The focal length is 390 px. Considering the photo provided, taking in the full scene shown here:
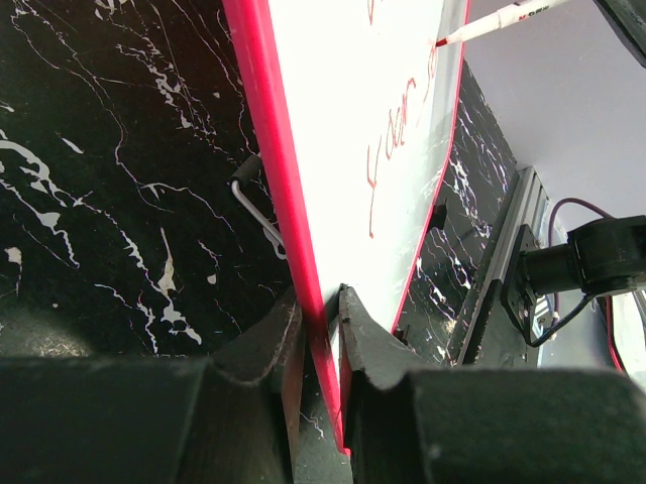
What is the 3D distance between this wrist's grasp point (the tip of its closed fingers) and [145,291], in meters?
0.099

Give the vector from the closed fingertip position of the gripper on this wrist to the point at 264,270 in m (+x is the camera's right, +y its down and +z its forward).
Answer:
(-0.036, -0.003, 0.102)

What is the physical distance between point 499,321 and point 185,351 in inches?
15.09

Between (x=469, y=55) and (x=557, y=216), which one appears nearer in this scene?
(x=469, y=55)

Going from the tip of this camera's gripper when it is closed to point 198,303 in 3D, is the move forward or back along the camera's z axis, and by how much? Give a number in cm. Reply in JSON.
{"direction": "forward", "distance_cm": 6.4}

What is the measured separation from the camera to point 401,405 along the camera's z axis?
0.043 metres

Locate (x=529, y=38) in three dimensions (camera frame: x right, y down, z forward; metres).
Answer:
(0.339, -0.343, 0.644)

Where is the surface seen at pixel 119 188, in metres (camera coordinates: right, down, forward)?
(-0.105, -0.030, 0.200)

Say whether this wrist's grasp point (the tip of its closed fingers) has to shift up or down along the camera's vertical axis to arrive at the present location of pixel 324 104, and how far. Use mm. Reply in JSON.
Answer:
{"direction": "up", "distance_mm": 56}

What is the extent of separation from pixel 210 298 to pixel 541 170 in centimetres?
73.9

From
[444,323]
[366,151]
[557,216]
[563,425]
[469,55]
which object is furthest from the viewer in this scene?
[557,216]

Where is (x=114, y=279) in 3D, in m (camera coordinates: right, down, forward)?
(-0.100, 0.016, 0.187)

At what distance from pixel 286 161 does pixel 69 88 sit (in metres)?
0.175

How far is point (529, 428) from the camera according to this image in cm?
3.1

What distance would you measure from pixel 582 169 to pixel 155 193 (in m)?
0.766

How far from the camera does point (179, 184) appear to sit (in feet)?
0.737

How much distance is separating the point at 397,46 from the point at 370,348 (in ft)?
0.404

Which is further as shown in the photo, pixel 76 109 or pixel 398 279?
pixel 398 279

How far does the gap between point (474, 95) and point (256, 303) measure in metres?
0.573

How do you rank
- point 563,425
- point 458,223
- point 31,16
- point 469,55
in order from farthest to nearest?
point 469,55 > point 458,223 > point 31,16 > point 563,425

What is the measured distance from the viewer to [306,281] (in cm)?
11.1

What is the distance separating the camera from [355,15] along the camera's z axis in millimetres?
109

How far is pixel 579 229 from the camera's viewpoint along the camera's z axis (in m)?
0.481

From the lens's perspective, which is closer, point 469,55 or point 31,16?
point 31,16

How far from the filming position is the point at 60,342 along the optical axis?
6.50 inches

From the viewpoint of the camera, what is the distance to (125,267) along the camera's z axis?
0.630 feet

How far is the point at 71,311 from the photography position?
0.171 metres
